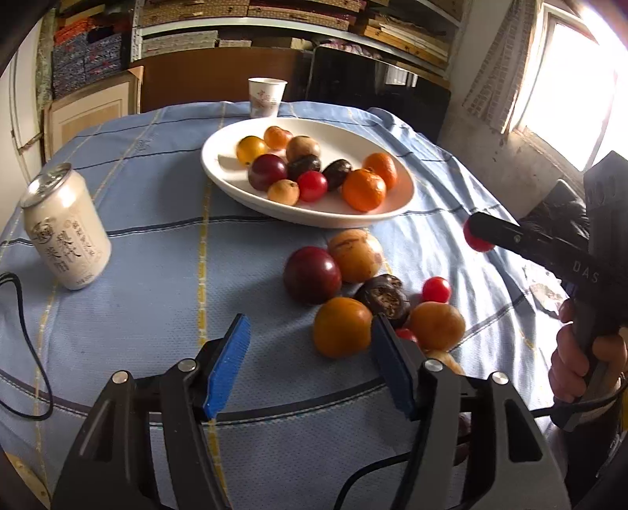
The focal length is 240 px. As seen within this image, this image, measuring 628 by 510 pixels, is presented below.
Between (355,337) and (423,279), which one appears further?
(423,279)

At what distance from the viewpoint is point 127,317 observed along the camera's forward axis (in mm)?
133

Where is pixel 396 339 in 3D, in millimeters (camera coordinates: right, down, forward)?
(34, 32, 87)

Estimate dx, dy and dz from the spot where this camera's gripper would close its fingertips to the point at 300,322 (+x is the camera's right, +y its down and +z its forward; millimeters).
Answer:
(-7, 9, 31)

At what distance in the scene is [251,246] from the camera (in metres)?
0.196

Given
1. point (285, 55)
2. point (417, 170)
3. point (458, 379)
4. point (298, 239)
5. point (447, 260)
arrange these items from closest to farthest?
point (458, 379)
point (298, 239)
point (447, 260)
point (417, 170)
point (285, 55)

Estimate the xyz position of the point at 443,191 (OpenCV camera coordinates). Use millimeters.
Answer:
(213, -108, 336)

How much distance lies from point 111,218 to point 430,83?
1.649 meters

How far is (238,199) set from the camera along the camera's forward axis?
19.5cm

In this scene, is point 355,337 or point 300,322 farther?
point 300,322

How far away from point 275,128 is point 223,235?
17.9cm

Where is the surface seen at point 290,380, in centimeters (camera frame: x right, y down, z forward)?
(-1.3, 7.5, 13.5)

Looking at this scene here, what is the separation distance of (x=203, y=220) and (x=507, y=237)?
9.66 inches

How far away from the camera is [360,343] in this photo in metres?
0.134

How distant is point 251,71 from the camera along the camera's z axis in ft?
2.966

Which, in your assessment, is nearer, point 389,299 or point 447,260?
point 389,299

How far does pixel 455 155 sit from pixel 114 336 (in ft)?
5.971

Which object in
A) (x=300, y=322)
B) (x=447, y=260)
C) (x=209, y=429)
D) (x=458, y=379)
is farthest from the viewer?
(x=447, y=260)

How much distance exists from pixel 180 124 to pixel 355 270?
426 mm

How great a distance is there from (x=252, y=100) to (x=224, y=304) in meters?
0.404

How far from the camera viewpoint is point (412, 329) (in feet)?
0.486

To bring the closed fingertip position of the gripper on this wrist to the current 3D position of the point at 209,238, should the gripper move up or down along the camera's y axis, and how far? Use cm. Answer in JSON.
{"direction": "up", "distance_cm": 5.2}

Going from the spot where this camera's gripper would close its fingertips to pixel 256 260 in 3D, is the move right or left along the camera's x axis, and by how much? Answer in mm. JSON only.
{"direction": "left", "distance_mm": 42}

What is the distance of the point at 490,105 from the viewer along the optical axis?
90.0 cm

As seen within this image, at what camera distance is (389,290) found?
0.168 meters

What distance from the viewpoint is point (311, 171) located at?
8.77 inches

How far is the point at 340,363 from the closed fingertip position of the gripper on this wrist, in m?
0.043
